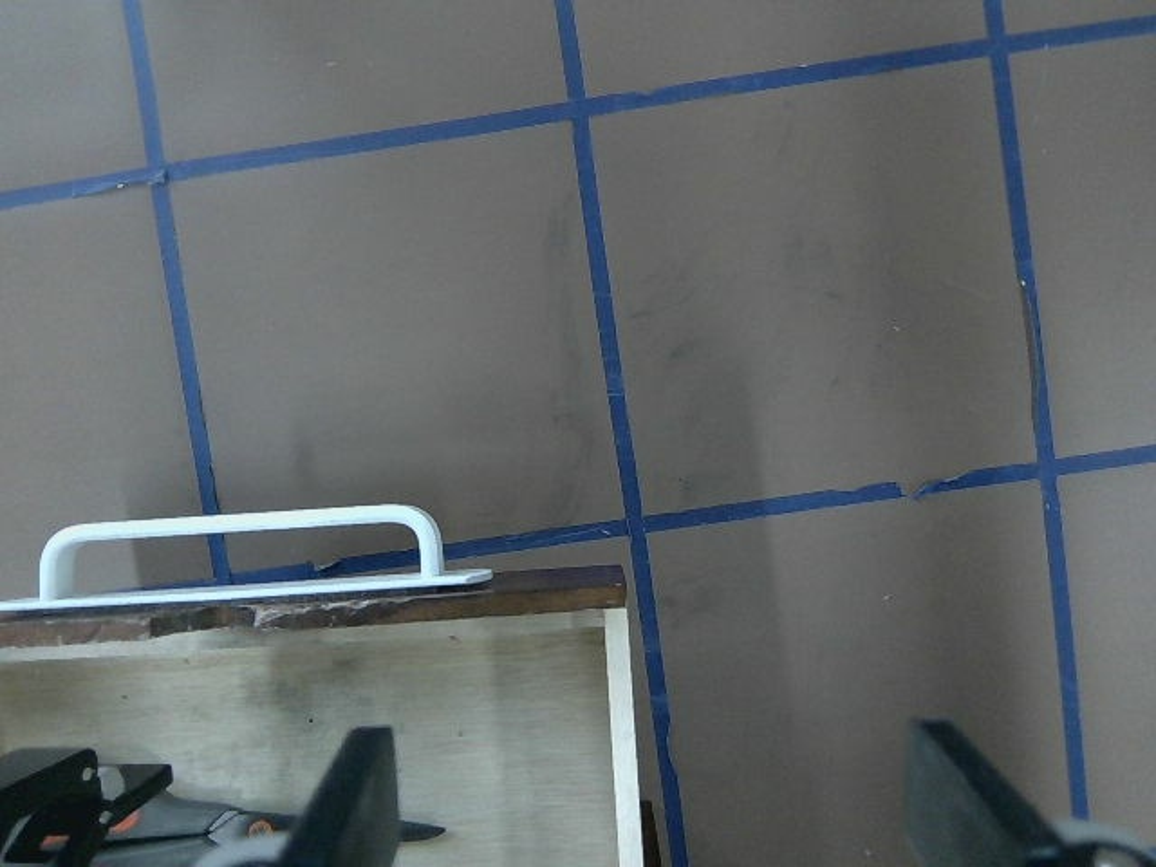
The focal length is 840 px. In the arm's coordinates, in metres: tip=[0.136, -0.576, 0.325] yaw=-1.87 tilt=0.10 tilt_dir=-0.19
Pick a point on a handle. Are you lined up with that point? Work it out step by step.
Handle: at (58, 559)
Where the gripper would land: (623, 589)
Gap right in the picture ≈ -0.234 m
Gap up in the picture ≈ 0.010 m
Picture right, in the arm's axes = (cos(yaw), sin(yaw)) = (cos(-1.87), sin(-1.87)) = (-0.295, -0.956)
Picture up, in the arm's axes = (-sin(yaw), cos(yaw)) = (0.956, -0.295)
Move = gap right × picture right + gap up × picture up = -0.234 × (-0.295, -0.956) + 0.010 × (0.956, -0.295) = (0.079, 0.221) m
New position = tip + move = (0.136, -0.576) + (0.079, 0.221) = (0.215, -0.355) m
Length of the move = √(0.079² + 0.221²) = 0.235 m
Lined up (within 0.02 m)? 0.235 ≥ 0.02, so no
